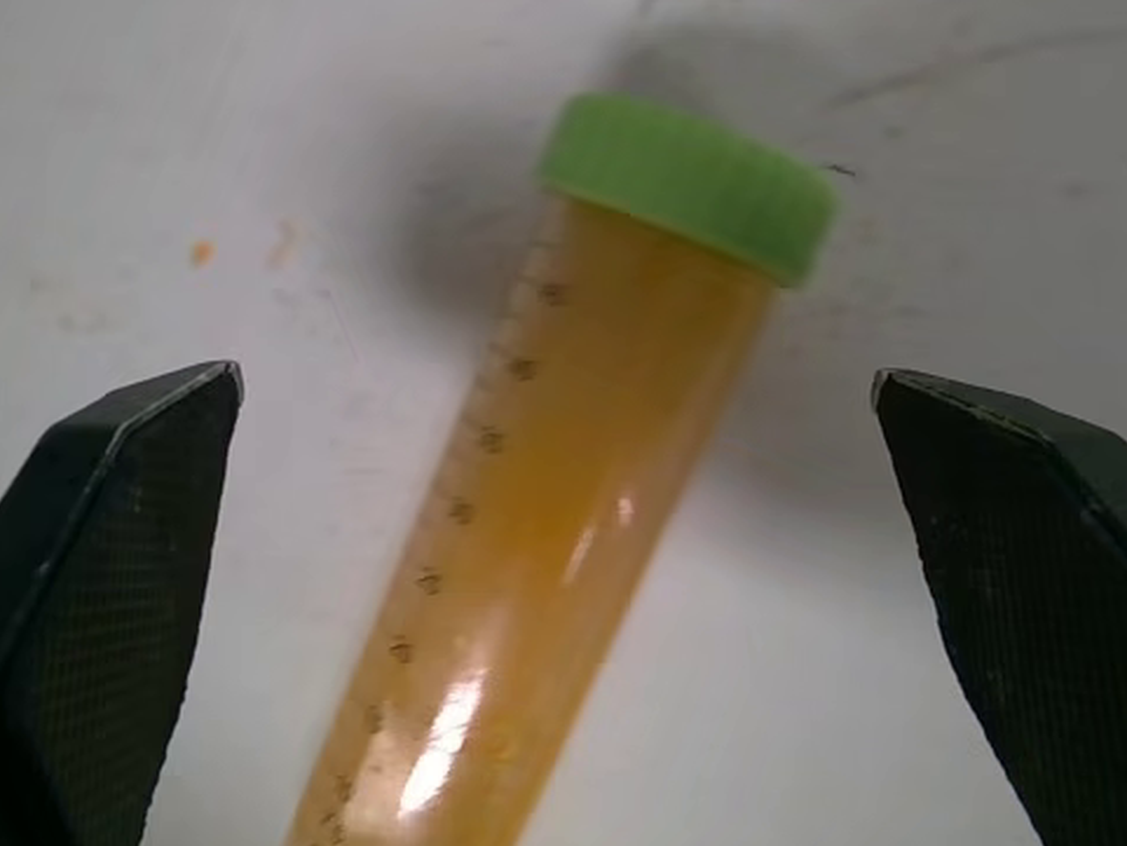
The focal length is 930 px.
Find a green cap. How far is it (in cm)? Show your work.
Location: (675, 172)
Edges: (559, 125), (823, 235)
Size in the image = √((823 − 559)² + (235 − 125)²) = 286 px
True size ≈ 3.3 cm
Depth = focal length × true size / size in the image = 930 × 3.3 / 286 = 10.7 cm
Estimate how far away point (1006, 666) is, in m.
0.077
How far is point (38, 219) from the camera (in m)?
0.154
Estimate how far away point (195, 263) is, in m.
0.146
